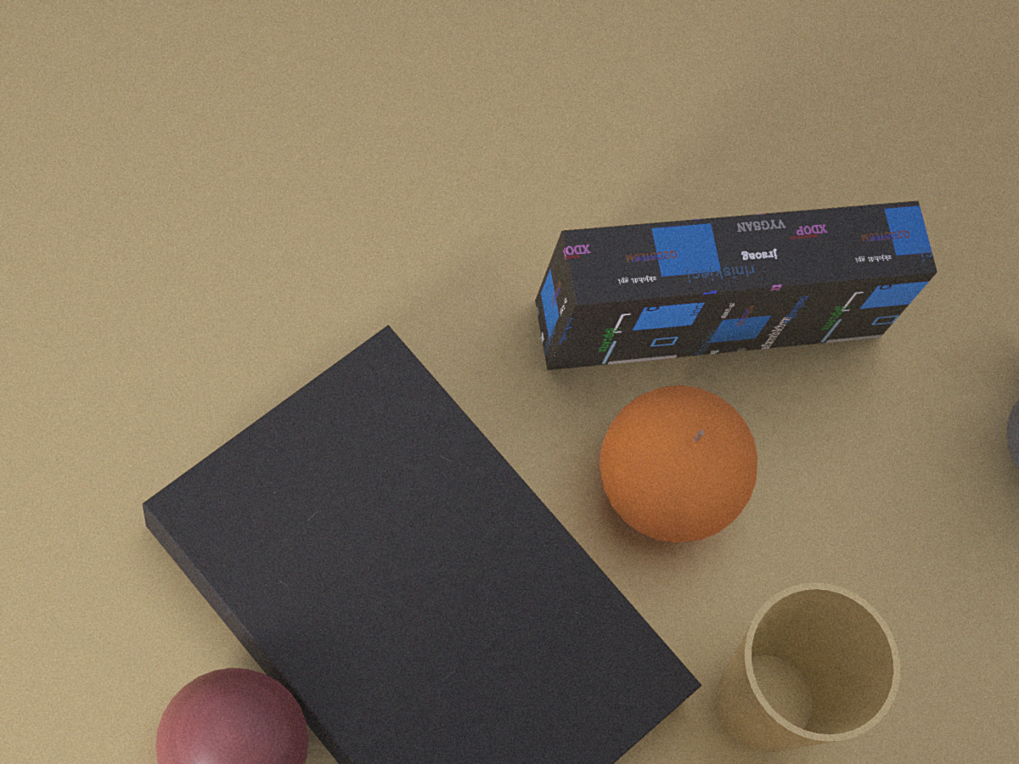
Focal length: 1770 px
Q: In this photo, does the box at (730,283) lie less than 170 centimetres from the point the shot was taken from? (yes/no)
A: yes
Q: Say the depth of the cup at (809,671). [cm]
A: roughly 85.4 centimetres
Q: Let me check the distance from the cup at (809,671) to the spot at pixel (143,121). [cm]
A: roughly 43.9 centimetres
Q: Do you think the spot at pixel (571,736) or the spot at pixel (136,48) is closer to the camera?
A: the spot at pixel (571,736)
Q: What's the length of the vector from the spot at pixel (571,736) to the box at (730,283)? [cm]
A: roughly 22.5 centimetres
Q: Verify: the spot at pixel (608,759) has smaller depth from the camera than the spot at pixel (179,137). (yes/no)
A: yes
